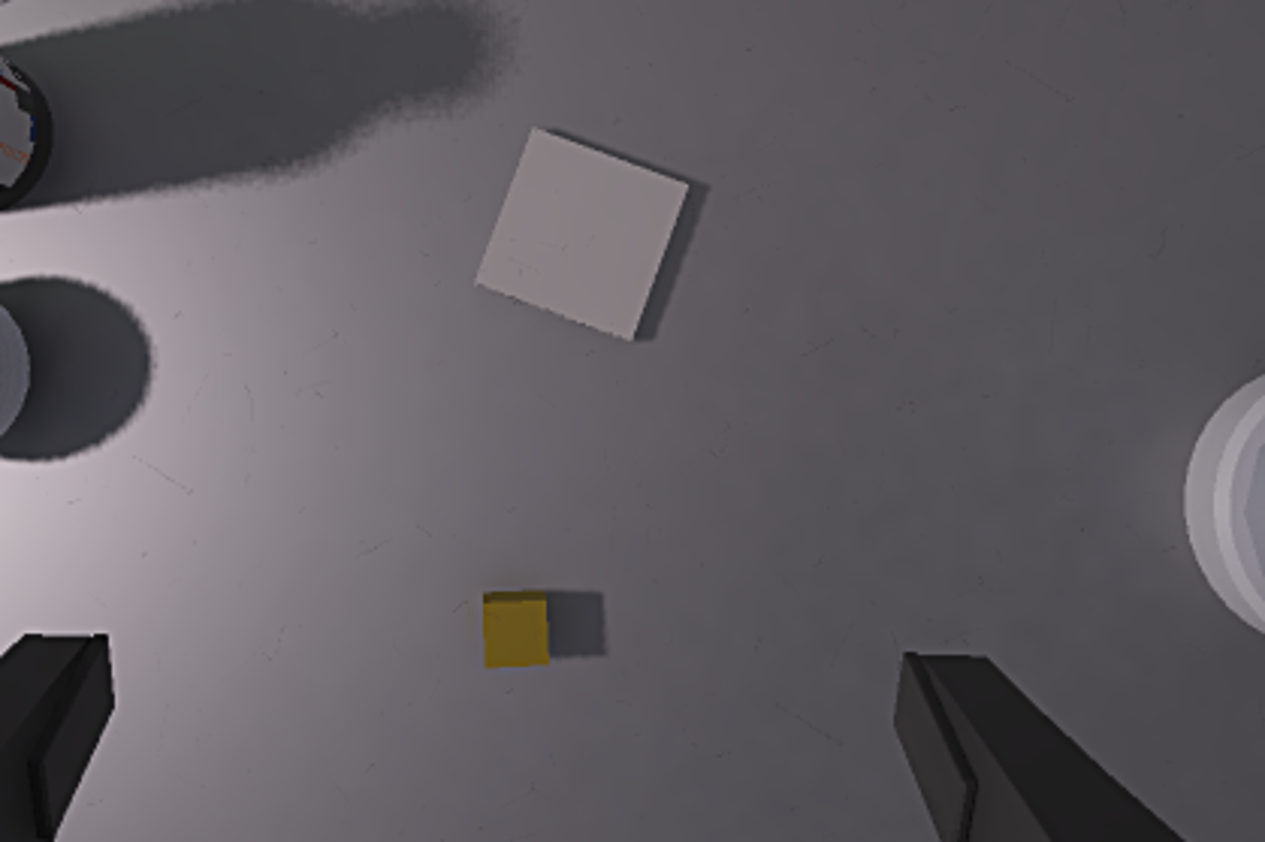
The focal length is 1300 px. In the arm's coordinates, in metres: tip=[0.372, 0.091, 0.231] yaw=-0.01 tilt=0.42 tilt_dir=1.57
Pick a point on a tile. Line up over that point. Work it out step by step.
Tile: pixel (581, 233)
Going straight down, the gripper lands at: (513, 468)
Gap right in the image: about 0.019 m
Gap up in the image: about 0.073 m
Image right, in the arm's axes = (cos(yaw), sin(yaw)) = (cos(-0.01), sin(-0.01)) = (1.000, -0.010)
Image up, in the arm's axes = (-sin(yaw), cos(yaw)) = (0.010, 1.000)
Move = gap right * image right + gap up * image up = 0.019 * (1.000, -0.010) + 0.073 * (0.010, 1.000) = (0.020, 0.073) m
Goal = tip + move = (0.372, 0.091) + (0.020, 0.073) = (0.392, 0.164) m
Distance to move = sqrt(0.020^2 + 0.073^2) = 0.076 m
Lined up already (within 0.02 m)? 0.076 >= 0.02, so no
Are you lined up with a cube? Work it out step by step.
Cube: pixel (514, 629)
Going straight down, the gripper lands at: (513, 468)
Gap right in the image: about 0.001 m
Gap up in the image: about -0.047 m
Image right, in the arm's axes = (cos(yaw), sin(yaw)) = (cos(-0.01), sin(-0.01)) = (1.000, -0.010)
Image up, in the arm's axes = (-sin(yaw), cos(yaw)) = (0.010, 1.000)
Move = gap right * image right + gap up * image up = 0.001 * (1.000, -0.010) + (-0.047) * (0.010, 1.000) = (0.001, -0.047) m
Goal = tip + move = (0.372, 0.091) + (0.001, -0.047) = (0.373, 0.044) m
Distance to move = sqrt(0.001^2 + (-0.047)^2) = 0.047 m
Lined up (within 0.02 m)? 0.047 >= 0.02, so no
